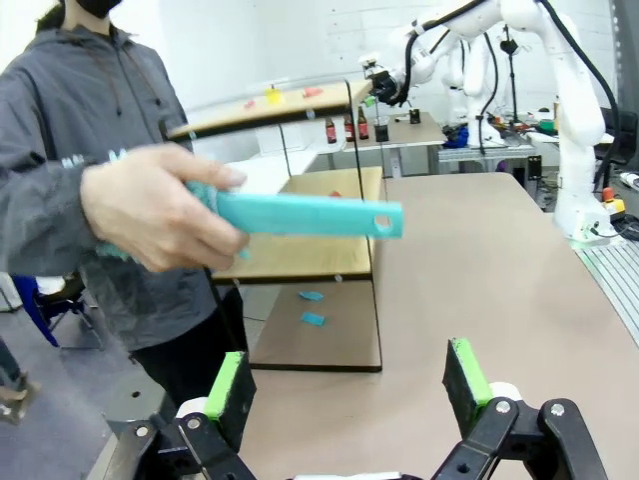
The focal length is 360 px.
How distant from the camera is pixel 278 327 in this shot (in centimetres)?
58.4

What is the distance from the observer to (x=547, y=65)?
2855 mm

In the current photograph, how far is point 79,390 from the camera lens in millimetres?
1589

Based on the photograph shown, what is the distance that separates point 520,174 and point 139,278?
230.6 centimetres

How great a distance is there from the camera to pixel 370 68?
1012mm

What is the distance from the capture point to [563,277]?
21.88 inches

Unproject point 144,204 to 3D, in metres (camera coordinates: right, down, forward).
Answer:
(-0.128, -0.030, 0.235)

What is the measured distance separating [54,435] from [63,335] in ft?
3.15

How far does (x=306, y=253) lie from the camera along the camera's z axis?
1.468 feet

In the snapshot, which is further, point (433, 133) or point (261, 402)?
point (433, 133)

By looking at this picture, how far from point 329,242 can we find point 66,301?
2.05m

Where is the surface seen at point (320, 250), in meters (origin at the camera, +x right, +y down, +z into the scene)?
(-0.004, 0.004, 0.448)

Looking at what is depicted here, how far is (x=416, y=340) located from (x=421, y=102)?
313.3 centimetres

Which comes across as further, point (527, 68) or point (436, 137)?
point (527, 68)

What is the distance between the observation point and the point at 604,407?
0.32 meters

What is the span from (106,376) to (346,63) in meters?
3.21

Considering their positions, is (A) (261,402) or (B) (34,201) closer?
(B) (34,201)

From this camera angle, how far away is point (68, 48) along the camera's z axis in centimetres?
35.3

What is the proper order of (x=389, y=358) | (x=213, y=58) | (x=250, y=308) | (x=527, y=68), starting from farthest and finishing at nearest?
1. (x=527, y=68)
2. (x=213, y=58)
3. (x=250, y=308)
4. (x=389, y=358)

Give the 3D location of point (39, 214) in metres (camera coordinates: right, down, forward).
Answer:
(-0.234, -0.027, 0.231)

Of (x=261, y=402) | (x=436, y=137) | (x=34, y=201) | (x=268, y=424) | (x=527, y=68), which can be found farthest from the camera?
(x=527, y=68)

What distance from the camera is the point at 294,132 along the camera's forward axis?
2369 mm

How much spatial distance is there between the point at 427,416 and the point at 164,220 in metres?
0.36
